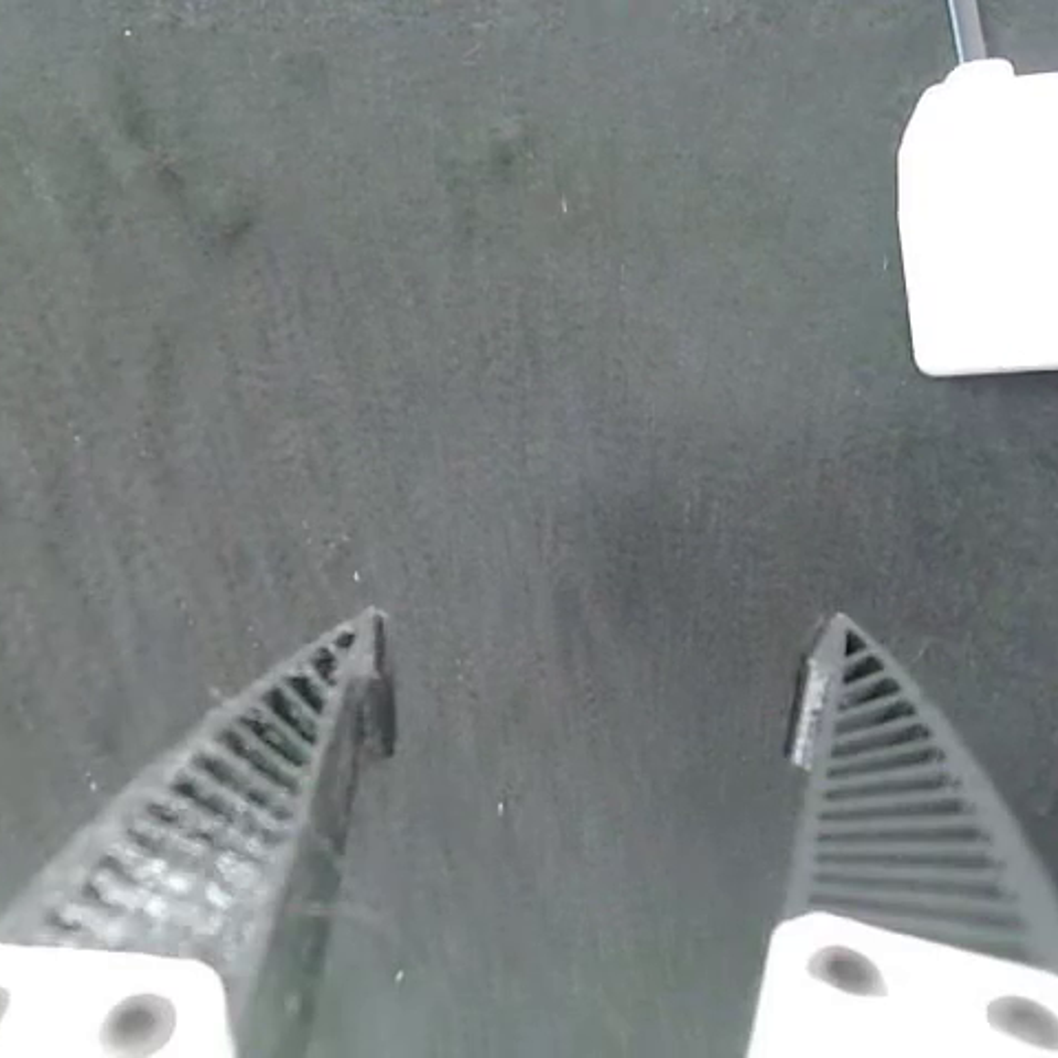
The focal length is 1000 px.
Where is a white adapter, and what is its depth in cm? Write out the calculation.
Pixel: (1015, 212)
Opposite edges: (1035, 76), (1035, 369)
Size in pixels = 369 - 76 = 293 px
Physical size ≈ 4.9 cm
Depth = focal length × physical size / size in pixels = 1000 × 4.9 / 293 = 16.7 cm
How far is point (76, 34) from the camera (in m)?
0.226
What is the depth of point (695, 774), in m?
0.169
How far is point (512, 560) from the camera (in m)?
0.182
